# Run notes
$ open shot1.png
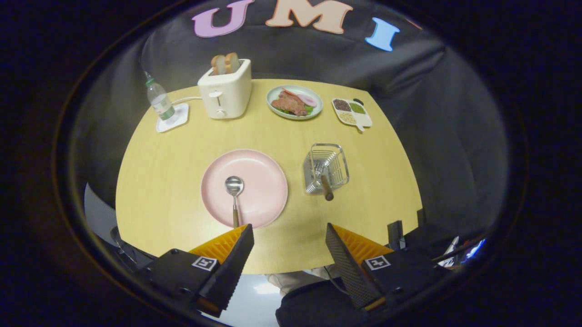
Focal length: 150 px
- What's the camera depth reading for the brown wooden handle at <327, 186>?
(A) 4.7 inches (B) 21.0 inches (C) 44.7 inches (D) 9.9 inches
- (D)
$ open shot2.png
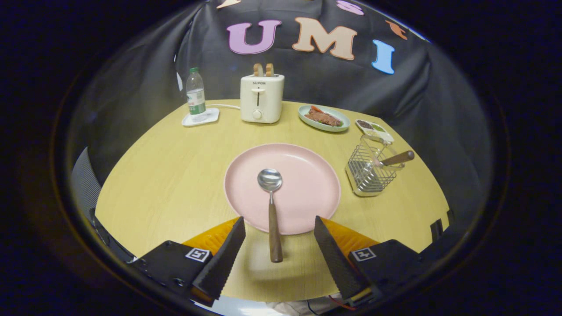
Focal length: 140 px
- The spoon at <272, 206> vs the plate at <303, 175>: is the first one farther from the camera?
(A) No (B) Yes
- (A)
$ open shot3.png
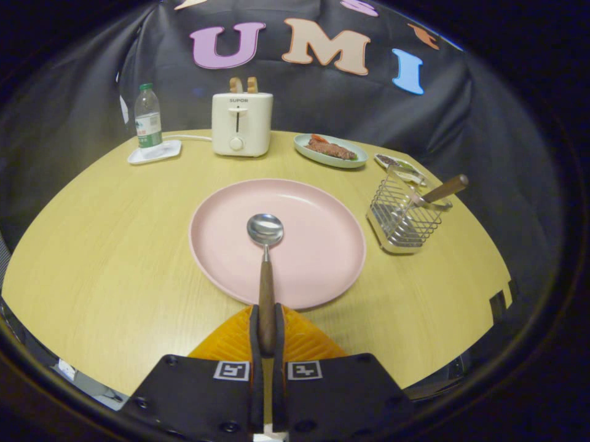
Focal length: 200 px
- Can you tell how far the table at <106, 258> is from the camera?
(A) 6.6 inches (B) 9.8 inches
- (A)
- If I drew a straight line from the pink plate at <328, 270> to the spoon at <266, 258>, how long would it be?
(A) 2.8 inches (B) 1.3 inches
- (A)
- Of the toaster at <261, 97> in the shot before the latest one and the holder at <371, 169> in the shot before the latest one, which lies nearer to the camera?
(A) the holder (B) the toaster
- (A)
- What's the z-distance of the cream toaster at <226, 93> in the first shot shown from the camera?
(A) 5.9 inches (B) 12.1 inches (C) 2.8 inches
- (B)
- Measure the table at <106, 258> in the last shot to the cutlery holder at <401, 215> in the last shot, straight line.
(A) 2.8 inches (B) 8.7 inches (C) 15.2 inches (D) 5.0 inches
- (C)
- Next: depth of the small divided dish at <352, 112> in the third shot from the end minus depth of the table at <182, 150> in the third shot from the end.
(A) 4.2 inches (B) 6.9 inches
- (B)
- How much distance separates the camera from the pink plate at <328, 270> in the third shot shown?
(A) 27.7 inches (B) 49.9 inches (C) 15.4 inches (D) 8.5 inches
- (D)
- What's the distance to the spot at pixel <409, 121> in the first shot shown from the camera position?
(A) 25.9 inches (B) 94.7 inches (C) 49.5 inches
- (A)
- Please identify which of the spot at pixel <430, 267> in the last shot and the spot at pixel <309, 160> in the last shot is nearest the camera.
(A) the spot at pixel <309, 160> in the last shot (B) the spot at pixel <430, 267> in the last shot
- (B)
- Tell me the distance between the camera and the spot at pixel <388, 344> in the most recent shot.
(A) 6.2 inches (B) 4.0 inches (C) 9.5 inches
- (A)
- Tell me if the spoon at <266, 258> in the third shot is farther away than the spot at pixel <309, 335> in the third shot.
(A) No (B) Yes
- (B)
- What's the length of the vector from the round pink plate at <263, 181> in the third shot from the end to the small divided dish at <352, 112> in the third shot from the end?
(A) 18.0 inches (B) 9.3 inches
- (A)
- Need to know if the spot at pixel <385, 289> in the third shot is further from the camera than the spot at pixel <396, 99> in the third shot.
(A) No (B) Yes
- (A)
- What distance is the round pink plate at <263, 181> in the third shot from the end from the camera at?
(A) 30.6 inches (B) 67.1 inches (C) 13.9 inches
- (C)
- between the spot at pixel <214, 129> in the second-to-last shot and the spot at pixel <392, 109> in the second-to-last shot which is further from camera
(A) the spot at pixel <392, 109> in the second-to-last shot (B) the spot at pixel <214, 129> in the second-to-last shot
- (A)
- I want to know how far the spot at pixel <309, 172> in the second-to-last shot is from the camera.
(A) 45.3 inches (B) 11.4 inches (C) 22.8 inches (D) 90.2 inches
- (B)
